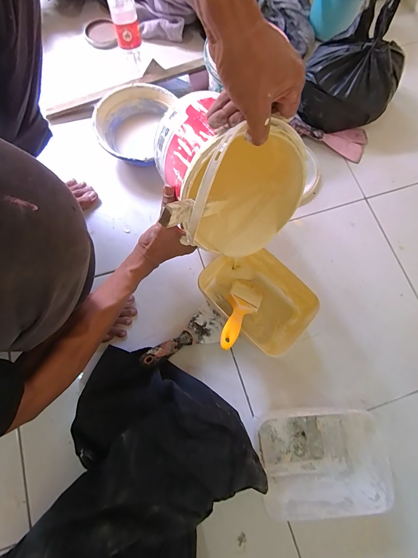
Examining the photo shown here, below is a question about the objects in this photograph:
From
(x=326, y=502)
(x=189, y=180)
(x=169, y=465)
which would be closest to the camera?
(x=189, y=180)

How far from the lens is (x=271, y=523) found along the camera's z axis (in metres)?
0.45

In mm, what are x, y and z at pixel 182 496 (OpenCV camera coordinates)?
(-36, 292, 362)

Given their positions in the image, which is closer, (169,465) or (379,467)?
(169,465)

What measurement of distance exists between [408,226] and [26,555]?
908 millimetres

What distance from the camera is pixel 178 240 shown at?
0.41 m

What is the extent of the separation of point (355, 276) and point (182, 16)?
0.76 m

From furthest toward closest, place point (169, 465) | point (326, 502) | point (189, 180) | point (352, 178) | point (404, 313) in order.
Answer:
point (352, 178) → point (404, 313) → point (326, 502) → point (169, 465) → point (189, 180)

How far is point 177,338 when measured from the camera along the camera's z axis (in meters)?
0.51

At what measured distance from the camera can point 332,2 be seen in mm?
636

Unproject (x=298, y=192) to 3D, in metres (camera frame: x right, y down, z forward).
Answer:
(0.129, -0.124, 0.386)

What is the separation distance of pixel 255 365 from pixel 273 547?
0.938 feet

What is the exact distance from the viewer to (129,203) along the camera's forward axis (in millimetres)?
601

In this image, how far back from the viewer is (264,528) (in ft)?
1.48

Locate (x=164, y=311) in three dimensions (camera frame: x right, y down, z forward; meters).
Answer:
(-0.091, 0.065, 0.544)

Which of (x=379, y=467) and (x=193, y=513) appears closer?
(x=193, y=513)

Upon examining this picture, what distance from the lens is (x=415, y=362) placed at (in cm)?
52.4

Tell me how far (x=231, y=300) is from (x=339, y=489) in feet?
1.16

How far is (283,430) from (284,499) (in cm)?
9.6

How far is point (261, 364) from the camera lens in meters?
0.52

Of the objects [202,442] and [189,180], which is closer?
[189,180]

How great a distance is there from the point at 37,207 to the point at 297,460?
1.778 ft

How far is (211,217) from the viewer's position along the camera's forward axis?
41.6 centimetres
